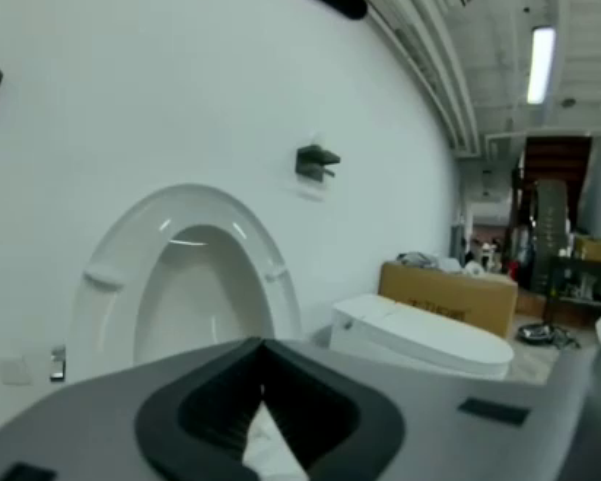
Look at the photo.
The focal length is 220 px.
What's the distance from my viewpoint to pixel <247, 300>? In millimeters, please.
342 millimeters.

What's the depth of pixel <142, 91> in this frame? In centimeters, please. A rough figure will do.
41 centimeters.

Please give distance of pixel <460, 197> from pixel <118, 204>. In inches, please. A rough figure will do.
201 inches.

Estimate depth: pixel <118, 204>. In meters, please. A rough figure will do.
0.41 meters.

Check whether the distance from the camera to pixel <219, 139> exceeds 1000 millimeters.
No.

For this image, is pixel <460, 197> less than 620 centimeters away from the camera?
Yes.

